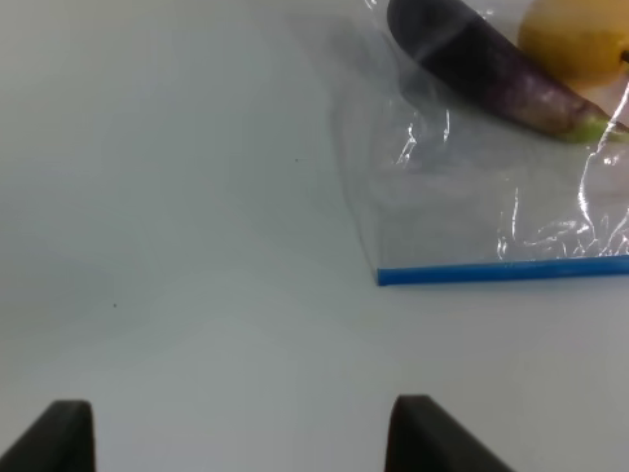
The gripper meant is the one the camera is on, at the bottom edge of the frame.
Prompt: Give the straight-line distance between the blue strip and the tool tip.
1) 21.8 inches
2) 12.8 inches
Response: 2

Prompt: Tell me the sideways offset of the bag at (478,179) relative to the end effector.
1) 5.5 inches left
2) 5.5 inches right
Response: 2

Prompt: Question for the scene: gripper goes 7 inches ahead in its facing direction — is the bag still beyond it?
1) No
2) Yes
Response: 2

